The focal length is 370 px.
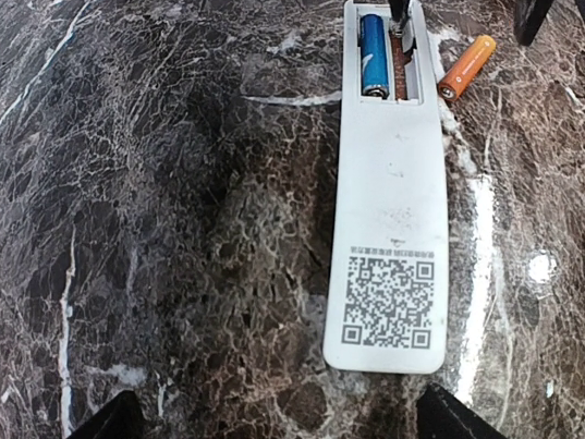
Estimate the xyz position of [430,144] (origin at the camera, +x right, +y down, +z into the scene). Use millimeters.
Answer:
(46, -25, 116)

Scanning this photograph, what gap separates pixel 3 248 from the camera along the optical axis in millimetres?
149

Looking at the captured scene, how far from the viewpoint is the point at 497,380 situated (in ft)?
0.350

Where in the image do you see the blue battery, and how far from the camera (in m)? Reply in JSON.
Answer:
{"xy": [375, 55], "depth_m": 0.132}

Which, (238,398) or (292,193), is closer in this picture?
(238,398)

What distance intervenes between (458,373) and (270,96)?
0.132 m

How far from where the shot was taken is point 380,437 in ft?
0.349

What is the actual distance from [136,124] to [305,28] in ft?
0.312

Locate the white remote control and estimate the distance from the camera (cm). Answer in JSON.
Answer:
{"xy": [390, 192], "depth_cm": 11.2}

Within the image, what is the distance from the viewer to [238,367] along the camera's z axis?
120 millimetres

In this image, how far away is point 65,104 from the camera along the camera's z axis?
0.578ft

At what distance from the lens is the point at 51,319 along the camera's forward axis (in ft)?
0.439

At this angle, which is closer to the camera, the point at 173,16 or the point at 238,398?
the point at 238,398

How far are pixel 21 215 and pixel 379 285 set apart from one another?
171mm

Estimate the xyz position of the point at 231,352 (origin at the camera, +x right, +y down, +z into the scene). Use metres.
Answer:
(-0.021, 0.046, 0.122)

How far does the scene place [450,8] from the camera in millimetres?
165

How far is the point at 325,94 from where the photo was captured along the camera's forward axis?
154 mm

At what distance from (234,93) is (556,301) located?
158 millimetres
